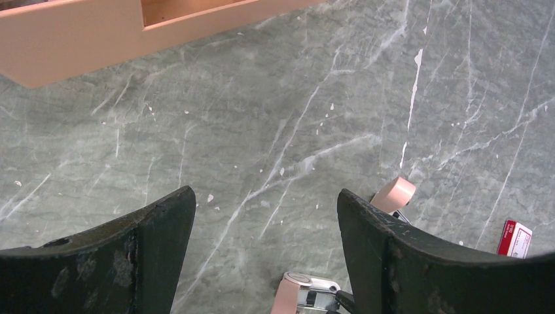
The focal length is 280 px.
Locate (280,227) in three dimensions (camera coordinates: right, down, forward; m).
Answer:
(0.003, 0.062, 0.253)

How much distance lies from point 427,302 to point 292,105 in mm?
216

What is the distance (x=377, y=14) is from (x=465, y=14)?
0.148 metres

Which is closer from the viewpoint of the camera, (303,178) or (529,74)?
(303,178)

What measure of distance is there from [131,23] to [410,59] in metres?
0.286

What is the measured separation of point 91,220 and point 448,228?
0.365 m

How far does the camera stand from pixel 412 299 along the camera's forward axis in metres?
0.067

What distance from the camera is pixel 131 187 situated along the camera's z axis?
0.209 metres

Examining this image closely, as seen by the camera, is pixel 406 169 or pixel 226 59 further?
pixel 406 169

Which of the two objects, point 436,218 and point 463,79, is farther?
point 463,79

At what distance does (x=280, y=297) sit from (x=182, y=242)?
0.447 feet

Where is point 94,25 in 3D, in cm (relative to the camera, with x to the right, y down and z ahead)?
(-10.1, -7.4, 15.5)

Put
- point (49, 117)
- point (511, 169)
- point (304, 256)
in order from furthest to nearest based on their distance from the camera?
point (511, 169) > point (304, 256) > point (49, 117)

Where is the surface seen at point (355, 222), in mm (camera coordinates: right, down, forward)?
(32, 26, 114)

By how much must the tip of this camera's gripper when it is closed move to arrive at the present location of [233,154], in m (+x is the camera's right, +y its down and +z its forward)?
(-0.030, -0.021, 0.090)

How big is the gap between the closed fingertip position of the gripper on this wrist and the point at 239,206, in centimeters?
9.7

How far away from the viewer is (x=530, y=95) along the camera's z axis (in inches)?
16.02

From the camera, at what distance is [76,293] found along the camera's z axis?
61 millimetres

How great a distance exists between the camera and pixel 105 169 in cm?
20.3

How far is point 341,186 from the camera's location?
0.916 feet

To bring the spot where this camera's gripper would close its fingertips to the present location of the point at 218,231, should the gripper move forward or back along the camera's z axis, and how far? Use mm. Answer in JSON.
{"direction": "forward", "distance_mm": 83}

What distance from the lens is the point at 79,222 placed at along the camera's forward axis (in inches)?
7.73

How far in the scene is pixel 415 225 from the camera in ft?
1.034

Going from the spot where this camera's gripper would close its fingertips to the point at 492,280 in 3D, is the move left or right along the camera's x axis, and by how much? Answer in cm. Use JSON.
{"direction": "right", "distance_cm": 4.2}

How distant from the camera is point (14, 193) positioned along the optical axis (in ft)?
0.601

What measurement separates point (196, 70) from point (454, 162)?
0.314m

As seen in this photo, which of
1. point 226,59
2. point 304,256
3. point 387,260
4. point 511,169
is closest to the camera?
point 387,260
